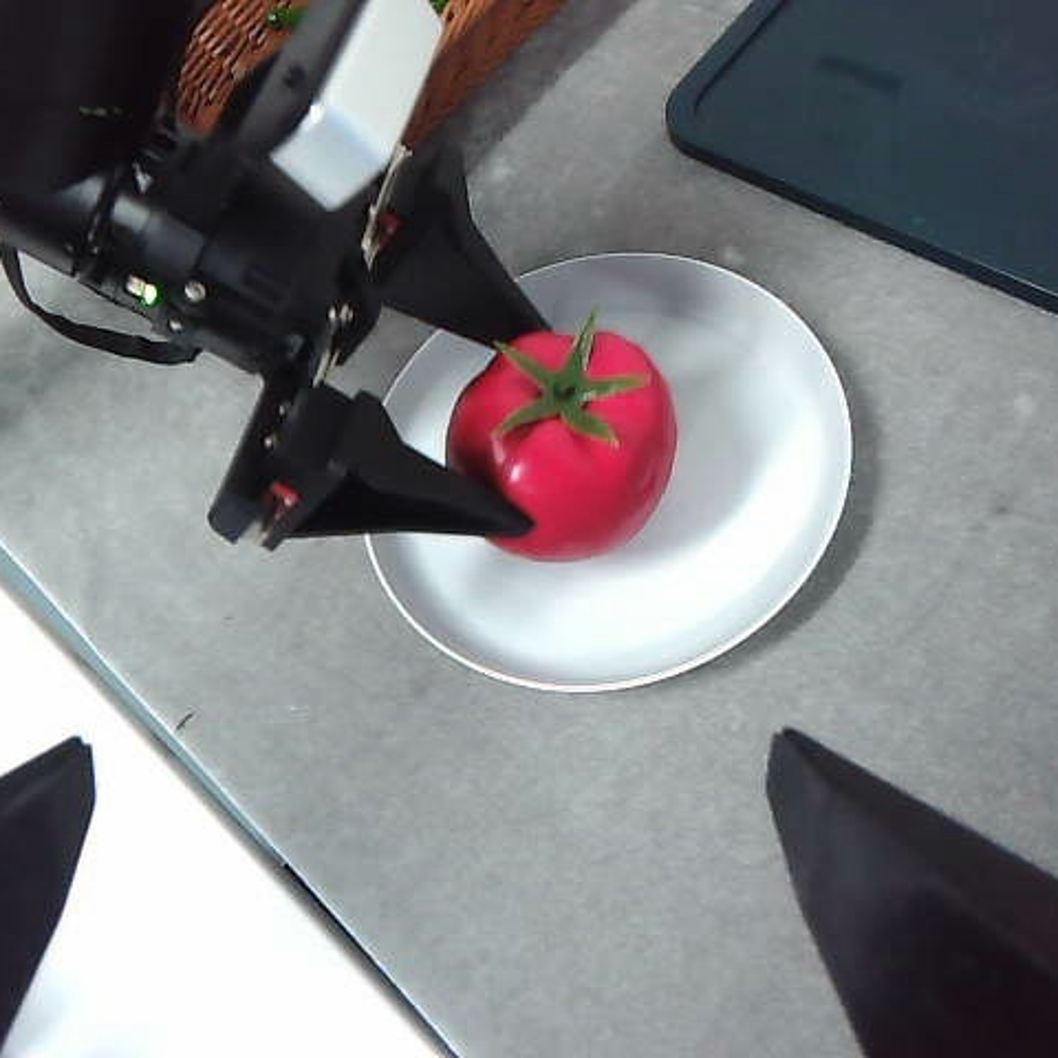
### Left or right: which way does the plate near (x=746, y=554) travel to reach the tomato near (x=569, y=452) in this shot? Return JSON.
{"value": "left"}

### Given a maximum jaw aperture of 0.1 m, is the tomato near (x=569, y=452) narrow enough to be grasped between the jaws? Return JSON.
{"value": true}

